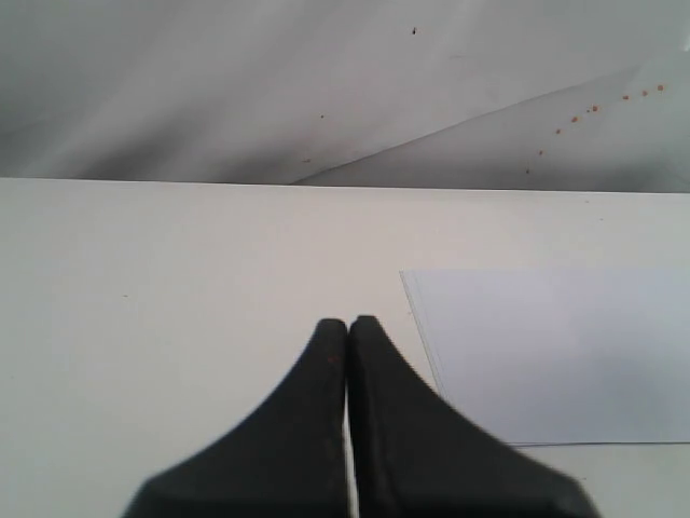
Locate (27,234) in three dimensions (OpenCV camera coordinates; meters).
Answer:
(-0.337, 0.000, 0.573)

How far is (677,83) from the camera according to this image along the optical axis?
2.467 feet

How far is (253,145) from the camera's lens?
2.574 ft

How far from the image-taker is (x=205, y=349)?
16.81 inches

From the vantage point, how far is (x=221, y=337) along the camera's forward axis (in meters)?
0.439

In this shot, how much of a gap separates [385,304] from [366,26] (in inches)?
15.38

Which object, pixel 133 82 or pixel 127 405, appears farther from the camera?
pixel 133 82

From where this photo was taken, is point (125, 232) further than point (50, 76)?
No

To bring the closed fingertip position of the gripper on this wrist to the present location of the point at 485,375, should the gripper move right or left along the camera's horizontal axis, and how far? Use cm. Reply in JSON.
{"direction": "right", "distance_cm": 11.0}

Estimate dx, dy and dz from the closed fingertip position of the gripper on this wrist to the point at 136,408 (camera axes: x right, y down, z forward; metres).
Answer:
(-0.145, 0.089, 0.252)

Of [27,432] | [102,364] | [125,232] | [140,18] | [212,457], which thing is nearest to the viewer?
[212,457]

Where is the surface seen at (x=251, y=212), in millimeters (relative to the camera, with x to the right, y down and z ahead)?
(-111, -28, 643)

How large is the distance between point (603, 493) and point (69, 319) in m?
0.419

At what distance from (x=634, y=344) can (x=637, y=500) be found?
0.160 meters

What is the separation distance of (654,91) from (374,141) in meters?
0.400

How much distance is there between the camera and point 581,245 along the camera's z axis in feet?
1.981

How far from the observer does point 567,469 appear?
1.140 ft

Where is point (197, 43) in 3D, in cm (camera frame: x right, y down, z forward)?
(-18.9, -24.9, 69.6)

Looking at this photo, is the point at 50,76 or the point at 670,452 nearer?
the point at 670,452

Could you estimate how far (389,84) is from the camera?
0.738 meters

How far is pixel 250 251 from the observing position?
0.561 meters

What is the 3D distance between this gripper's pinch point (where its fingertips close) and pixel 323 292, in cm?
38.1

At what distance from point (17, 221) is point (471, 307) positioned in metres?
0.498

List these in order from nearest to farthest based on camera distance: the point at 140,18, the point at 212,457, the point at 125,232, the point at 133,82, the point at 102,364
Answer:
1. the point at 212,457
2. the point at 102,364
3. the point at 125,232
4. the point at 140,18
5. the point at 133,82

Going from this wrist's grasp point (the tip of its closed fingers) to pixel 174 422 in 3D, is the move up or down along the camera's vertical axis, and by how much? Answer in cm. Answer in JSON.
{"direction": "down", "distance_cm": 9.5}

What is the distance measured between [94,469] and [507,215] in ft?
1.705

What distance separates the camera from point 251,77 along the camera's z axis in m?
0.725
